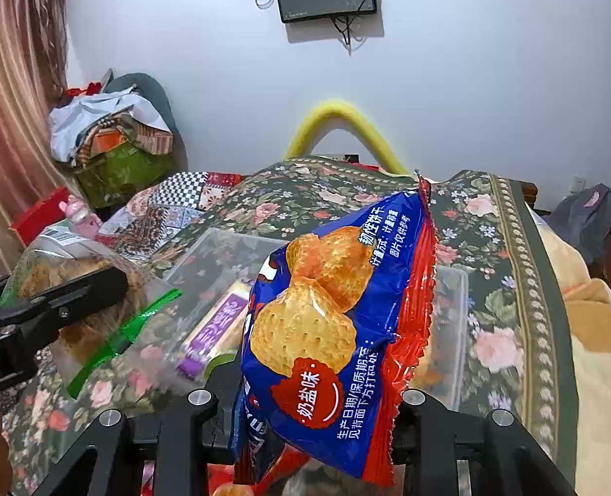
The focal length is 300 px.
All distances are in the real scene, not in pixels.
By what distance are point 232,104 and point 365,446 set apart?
1554mm

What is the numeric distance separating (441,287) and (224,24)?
1.472 m

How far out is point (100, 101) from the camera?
121.8 centimetres

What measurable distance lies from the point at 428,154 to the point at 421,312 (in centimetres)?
137.5

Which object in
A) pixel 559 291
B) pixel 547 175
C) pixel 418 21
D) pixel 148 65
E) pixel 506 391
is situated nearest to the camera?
pixel 506 391

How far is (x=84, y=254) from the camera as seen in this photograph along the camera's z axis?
0.124m

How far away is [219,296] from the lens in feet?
1.050

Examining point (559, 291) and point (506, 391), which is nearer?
point (506, 391)

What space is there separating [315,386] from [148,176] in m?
1.624

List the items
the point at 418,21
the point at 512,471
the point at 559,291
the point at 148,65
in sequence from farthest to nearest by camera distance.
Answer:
1. the point at 148,65
2. the point at 418,21
3. the point at 559,291
4. the point at 512,471

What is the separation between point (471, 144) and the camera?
3.791 feet

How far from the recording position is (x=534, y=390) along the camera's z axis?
0.181m

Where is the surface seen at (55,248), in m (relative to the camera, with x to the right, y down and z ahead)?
(-0.130, -0.003, 0.118)

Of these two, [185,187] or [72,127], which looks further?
[72,127]

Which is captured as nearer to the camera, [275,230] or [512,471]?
[512,471]

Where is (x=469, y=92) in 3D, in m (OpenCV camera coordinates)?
(0.685, -0.667, 1.016)

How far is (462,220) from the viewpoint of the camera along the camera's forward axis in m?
0.415

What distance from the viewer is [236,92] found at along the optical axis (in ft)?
4.311

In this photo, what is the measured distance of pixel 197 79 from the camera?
130.7 cm

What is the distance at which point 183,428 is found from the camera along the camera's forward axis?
0.198 feet

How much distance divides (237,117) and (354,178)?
1.018 metres

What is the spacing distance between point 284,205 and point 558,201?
1502 mm

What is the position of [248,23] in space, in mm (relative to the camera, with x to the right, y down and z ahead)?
(-253, -1026, 1075)
